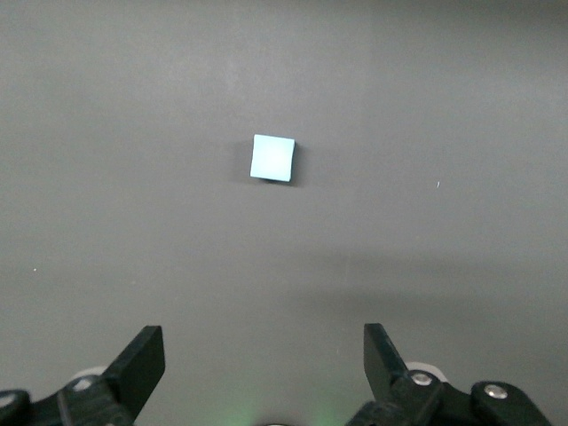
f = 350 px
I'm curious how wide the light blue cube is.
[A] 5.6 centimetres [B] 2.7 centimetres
[A] 5.6 centimetres
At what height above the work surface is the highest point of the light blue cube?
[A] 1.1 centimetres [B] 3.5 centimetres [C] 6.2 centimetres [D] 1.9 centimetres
[C] 6.2 centimetres
